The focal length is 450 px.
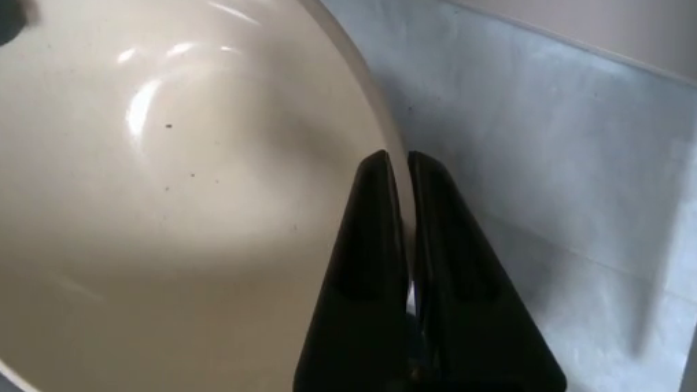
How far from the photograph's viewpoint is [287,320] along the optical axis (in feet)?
0.542

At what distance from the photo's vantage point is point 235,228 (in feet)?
0.596

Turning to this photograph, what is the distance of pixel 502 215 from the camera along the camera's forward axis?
25.87 inches

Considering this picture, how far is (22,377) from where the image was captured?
156 millimetres

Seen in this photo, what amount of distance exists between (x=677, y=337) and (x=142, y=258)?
710mm

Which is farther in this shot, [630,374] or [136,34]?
[630,374]

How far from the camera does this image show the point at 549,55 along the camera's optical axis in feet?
2.042

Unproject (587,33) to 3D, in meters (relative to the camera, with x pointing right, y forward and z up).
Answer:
(0.263, 0.476, 0.179)

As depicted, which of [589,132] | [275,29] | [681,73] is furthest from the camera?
[589,132]

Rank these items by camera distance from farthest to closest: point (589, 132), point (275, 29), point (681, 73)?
point (589, 132) > point (681, 73) > point (275, 29)

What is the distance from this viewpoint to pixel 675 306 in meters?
0.611

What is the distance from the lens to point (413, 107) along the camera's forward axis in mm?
671

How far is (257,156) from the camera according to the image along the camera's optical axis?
174 millimetres

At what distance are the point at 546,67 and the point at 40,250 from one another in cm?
63.4

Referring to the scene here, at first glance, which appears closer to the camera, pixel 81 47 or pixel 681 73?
pixel 81 47

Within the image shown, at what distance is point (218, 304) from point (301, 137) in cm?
7.3

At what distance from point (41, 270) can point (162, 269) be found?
0.042 m

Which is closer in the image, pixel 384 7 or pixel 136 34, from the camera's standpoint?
pixel 136 34

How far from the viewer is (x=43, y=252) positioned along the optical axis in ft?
0.579

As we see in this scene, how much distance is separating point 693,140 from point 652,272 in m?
0.190

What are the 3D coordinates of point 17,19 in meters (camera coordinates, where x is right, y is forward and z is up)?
(-0.106, 0.146, 0.056)

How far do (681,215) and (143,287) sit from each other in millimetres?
682

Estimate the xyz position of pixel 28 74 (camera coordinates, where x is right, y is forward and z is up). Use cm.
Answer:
(-11.2, 16.1, 4.3)
